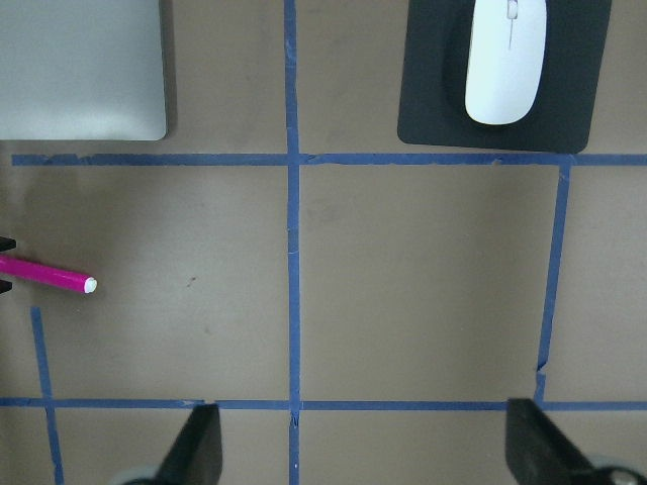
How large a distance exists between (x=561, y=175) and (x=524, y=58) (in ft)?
0.358

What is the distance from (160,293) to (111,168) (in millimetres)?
121

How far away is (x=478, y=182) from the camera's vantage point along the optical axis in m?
0.412

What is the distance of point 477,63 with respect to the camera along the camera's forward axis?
36.9 cm

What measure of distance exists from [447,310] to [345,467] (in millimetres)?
195

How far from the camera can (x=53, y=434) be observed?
471mm

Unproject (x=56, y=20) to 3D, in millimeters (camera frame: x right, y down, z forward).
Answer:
(-224, -179, 380)

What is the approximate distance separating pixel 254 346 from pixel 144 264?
128mm

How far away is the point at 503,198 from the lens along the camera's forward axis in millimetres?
415

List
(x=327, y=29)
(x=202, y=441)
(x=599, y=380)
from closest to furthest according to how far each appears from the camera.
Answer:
(x=202, y=441), (x=327, y=29), (x=599, y=380)

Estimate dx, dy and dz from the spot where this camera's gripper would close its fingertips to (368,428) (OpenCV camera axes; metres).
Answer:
(0.028, 0.129, 0.307)

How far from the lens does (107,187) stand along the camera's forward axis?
16.38 inches

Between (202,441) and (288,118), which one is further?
(288,118)

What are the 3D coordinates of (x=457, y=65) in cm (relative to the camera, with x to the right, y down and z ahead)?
(10.7, -14.6, 39.1)

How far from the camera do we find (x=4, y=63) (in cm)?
38.7

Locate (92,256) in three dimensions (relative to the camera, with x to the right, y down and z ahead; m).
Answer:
(-0.219, 0.015, 0.430)

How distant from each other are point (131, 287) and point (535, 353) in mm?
387

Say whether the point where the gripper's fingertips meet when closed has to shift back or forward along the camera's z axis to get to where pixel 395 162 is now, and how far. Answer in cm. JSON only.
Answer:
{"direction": "forward", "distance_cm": 24.9}

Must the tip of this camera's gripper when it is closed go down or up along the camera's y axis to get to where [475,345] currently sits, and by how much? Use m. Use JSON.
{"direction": "down", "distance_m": 0.041}

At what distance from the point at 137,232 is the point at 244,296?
11.2 cm

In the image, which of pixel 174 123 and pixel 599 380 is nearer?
pixel 174 123

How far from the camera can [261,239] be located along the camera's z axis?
425mm

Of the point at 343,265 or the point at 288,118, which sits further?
the point at 343,265

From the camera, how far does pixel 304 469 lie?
47.7 cm

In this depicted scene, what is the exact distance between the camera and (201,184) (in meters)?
0.415

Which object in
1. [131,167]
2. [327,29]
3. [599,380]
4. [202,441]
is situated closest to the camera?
[202,441]

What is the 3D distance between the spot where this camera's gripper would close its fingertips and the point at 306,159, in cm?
28.3
